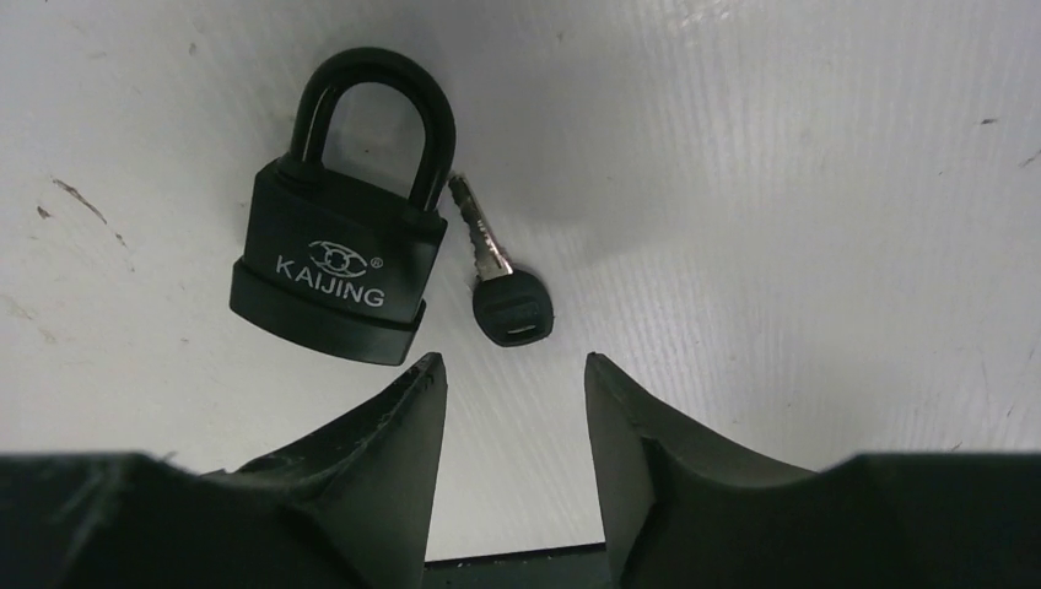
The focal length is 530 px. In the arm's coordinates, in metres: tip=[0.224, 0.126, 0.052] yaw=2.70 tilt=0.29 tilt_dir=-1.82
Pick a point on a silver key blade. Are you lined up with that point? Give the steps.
Silver key blade: pixel (489, 257)
Going straight down, the gripper lands at: (519, 295)
Error right in the image ≈ -0.010 m
Error up in the image ≈ 0.012 m
Image right, in the arm's axes = (cos(yaw), sin(yaw)) = (cos(2.70), sin(2.70)) = (-0.904, 0.427)
Image up, in the arm's axes = (-sin(yaw), cos(yaw)) = (-0.427, -0.904)
Move = error right · image right + error up · image up = -0.010 · (-0.904, 0.427) + 0.012 · (-0.427, -0.904) = (0.004, -0.015) m
New position = tip + move = (0.224, 0.126) + (0.004, -0.015) = (0.228, 0.111) m
Length of the move = √(0.004² + (-0.015)²) = 0.016 m
Lined up (within 0.02 m)? 0.016 < 0.02, so yes
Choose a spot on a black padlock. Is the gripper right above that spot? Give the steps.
Black padlock: pixel (330, 275)
Going straight down, the gripper lands at: (519, 295)
Error right in the image ≈ -0.051 m
Error up in the image ≈ 0.020 m
Image right, in the arm's axes = (cos(yaw), sin(yaw)) = (cos(2.70), sin(2.70)) = (-0.904, 0.427)
Image up, in the arm's axes = (-sin(yaw), cos(yaw)) = (-0.427, -0.904)
Move = error right · image right + error up · image up = -0.051 · (-0.904, 0.427) + 0.020 · (-0.427, -0.904) = (0.038, -0.040) m
New position = tip + move = (0.224, 0.126) + (0.038, -0.040) = (0.262, 0.086) m
Length of the move = √(0.038² + (-0.040)²) = 0.055 m
Lined up (within 0.02 m)? 0.055 ≥ 0.02, so no
